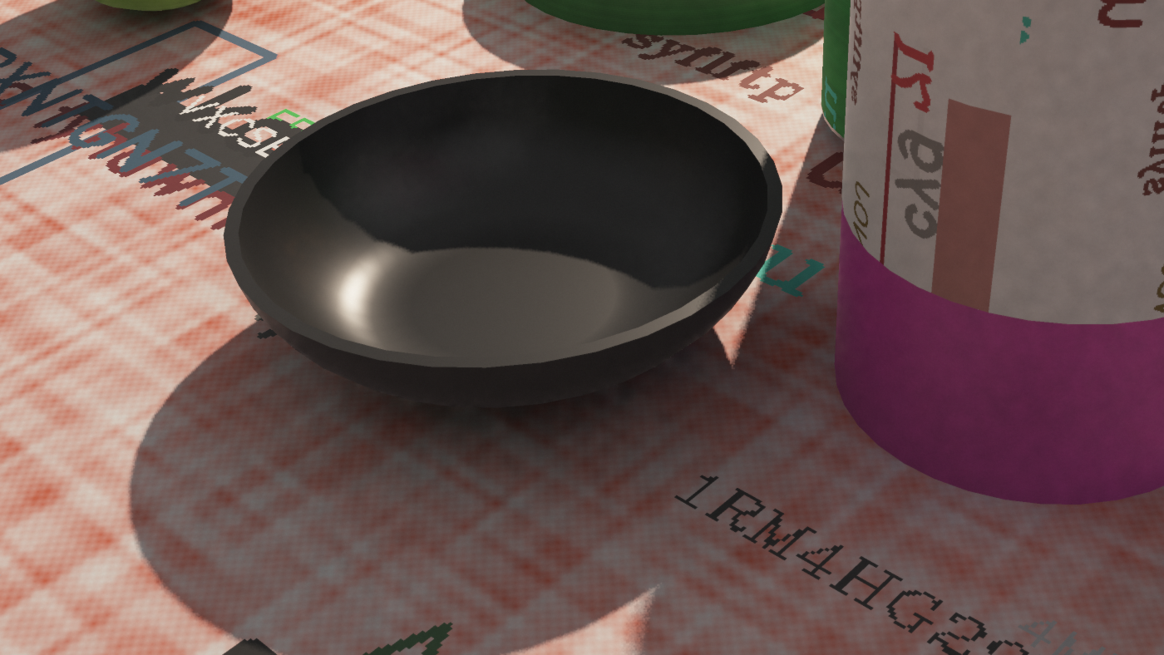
> What distance separates the spot at pixel <939, 269> from the bowl at <505, 234>?
0.121m
> Camera-wise, the spot at pixel <63, 68> or the spot at pixel <155, 290>, which is closer?
The spot at pixel <155, 290>
> Distance of the spot at pixel <526, 243> from the lens?
0.354m
> How far is the bowl at <505, 234> from where the picture was taken?
0.358m
> From where the camera is, is the spot at pixel <411, 331> the more distant one compared to the spot at pixel <939, 269>? Reply YES or NO.
YES
> Distance of the spot at pixel <1021, 475> from the lens?
0.280m
> Range to the spot at pixel <526, 381>?
0.281m
> Now find how far the spot at pixel <155, 290> is from the spot at pixel <1021, 475>.
0.192m
